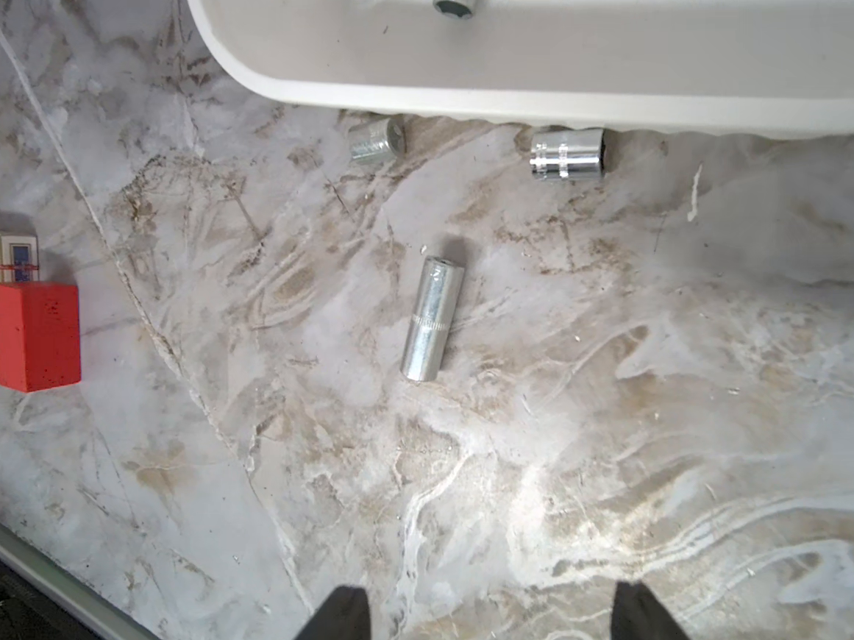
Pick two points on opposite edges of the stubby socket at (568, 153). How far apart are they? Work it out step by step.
Physical span ≈ 2.7 cm
Edge pixels: (528, 156), (604, 152)
Apparent span = √((604 - 528)² + (156 - 152)²) = 76 px
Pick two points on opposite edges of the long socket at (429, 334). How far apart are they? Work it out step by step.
Physical span ≈ 5.0 cm
Edge pixels: (419, 381), (446, 259)
Apparent span = √((446 - 419)² + (381 - 259)²) = 125 px
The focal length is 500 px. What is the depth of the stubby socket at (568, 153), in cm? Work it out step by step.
Distance = focal length × physical span / apparent span = 500 × 2.7 / 76 = 17.8 cm
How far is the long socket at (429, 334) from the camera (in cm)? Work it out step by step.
Distance = focal length × physical span / apparent span = 500 × 5.0 / 125 = 20.0 cm
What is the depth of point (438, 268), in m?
0.20
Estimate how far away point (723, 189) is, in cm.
17.3
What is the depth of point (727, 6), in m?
0.17
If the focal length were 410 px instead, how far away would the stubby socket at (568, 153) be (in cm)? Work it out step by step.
Distance = focal length × physical span / apparent span = 410 × 2.7 / 76 = 14.6 cm
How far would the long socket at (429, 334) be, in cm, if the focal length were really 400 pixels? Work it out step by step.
Distance = focal length × physical span / apparent span = 400 × 5.0 / 125 = 16.0 cm
